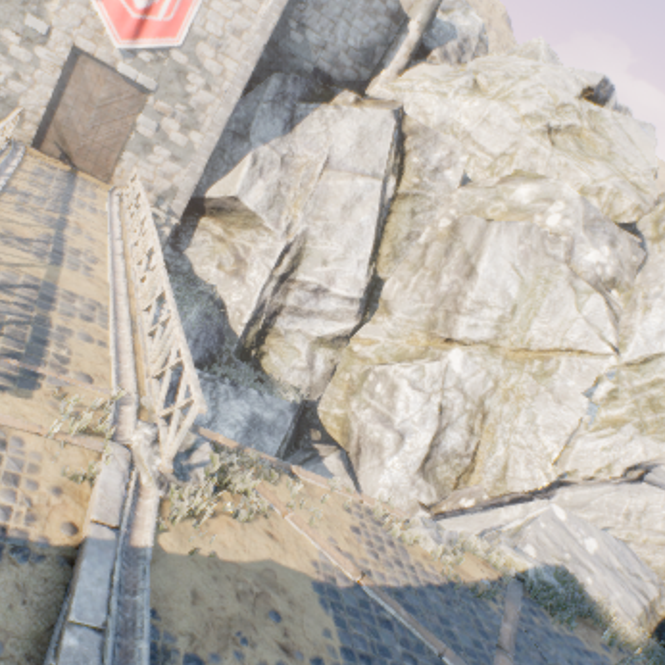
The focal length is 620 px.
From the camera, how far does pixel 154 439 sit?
8676 mm

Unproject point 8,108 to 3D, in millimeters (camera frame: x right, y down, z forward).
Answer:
(-11638, -8030, 21654)

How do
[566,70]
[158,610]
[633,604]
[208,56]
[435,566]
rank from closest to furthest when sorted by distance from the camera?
[158,610], [435,566], [633,604], [208,56], [566,70]

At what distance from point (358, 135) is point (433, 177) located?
380 centimetres

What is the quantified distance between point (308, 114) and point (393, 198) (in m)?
5.23

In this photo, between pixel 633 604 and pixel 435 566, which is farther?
pixel 633 604

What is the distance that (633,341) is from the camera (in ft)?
70.2

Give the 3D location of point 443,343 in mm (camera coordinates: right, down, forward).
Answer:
(4189, 407, 23679)

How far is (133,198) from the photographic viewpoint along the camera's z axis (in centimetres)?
2070

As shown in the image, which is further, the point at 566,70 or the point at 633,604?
the point at 566,70

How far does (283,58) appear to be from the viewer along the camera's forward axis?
26866 mm

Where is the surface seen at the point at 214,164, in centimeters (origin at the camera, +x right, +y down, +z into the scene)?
(-505, -713, 2594)

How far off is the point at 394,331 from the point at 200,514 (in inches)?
687

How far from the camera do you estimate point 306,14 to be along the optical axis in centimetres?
2644

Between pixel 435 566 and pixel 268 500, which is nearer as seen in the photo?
pixel 268 500

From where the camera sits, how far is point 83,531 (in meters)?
6.92

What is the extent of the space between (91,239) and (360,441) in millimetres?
12122

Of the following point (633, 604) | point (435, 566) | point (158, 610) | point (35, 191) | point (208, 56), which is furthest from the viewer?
point (208, 56)

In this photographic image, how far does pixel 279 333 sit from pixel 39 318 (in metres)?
15.1

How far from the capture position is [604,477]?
19.9 m

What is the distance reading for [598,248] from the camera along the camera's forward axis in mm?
23683

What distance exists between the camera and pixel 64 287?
12447 mm

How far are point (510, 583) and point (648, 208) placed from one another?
795 inches
